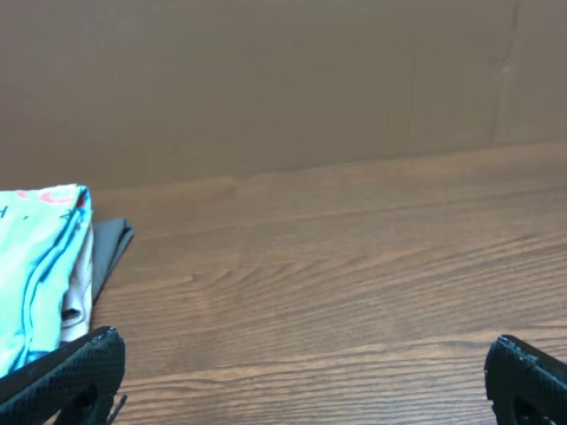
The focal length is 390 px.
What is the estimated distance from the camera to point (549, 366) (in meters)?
0.07

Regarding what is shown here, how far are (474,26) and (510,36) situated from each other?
6.0 centimetres

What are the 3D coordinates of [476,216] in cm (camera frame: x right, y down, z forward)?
(22.9, 0.5, 44.0)

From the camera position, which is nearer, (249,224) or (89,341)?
(89,341)

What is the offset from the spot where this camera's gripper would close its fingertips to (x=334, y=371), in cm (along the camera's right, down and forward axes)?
(3.3, 8.4, 18.7)

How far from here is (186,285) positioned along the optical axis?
0.39 meters

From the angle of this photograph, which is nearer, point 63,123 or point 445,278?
point 445,278

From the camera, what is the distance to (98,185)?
61.9cm

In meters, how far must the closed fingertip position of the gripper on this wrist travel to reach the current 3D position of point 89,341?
0.05

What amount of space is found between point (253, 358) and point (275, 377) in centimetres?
2.7

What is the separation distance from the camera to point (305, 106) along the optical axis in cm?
56.8

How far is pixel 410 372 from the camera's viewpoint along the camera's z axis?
0.27 m

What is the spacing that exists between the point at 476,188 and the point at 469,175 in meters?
0.04

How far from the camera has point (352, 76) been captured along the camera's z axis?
21.59 inches

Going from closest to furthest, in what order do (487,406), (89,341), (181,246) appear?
(89,341) → (487,406) → (181,246)

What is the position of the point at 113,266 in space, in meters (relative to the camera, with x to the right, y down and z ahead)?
(-0.184, 0.059, 0.431)

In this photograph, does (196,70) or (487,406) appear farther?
(196,70)

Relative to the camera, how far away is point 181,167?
60.9cm

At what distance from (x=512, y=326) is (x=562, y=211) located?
0.22 meters

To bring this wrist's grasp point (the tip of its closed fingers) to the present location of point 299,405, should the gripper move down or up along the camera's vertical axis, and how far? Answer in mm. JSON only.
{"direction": "down", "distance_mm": 99}

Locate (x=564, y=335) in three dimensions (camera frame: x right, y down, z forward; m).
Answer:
(0.218, 0.096, 0.281)

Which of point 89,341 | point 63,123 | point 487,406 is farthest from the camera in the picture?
point 63,123

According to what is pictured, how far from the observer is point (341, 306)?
34.0 cm

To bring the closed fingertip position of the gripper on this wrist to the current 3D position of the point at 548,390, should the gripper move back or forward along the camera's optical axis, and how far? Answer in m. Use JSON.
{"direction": "back", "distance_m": 0.026}

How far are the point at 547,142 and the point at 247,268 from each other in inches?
21.62

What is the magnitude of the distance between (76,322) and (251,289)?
14.9 centimetres

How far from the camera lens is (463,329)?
0.30 metres
